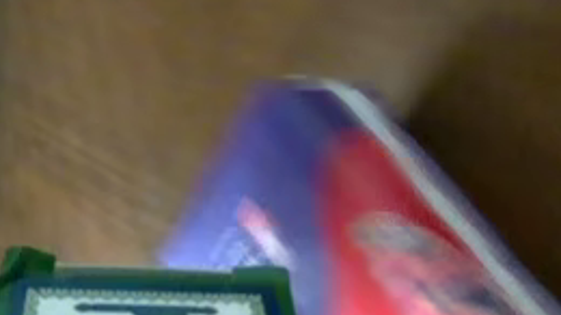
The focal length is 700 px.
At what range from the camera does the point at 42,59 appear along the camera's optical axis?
0.39 meters

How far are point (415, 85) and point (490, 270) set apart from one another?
8.1 cm

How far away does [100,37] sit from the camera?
0.34 metres

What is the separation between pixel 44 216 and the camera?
1.287 feet

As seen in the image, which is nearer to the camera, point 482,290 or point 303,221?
point 482,290

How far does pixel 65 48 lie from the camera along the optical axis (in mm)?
367

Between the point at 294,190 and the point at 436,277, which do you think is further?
the point at 294,190

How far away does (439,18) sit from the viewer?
0.653ft

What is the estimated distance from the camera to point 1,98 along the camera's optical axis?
0.44m

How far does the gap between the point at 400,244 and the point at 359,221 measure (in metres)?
0.01

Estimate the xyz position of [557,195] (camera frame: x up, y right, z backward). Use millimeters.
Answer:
(-9, 61, -175)

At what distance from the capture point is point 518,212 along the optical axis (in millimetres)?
181

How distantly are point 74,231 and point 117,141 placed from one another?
69 mm

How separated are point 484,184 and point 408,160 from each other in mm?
44

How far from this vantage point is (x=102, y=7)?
1.107 ft

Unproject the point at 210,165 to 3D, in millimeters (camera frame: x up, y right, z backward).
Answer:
(-3, -28, -272)

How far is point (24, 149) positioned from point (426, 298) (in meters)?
0.33

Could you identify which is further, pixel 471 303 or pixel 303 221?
pixel 303 221

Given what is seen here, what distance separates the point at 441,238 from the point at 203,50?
0.16 m

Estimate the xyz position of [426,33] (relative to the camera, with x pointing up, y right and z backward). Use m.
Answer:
(0.032, 0.037, -0.202)

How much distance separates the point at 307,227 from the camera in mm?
154
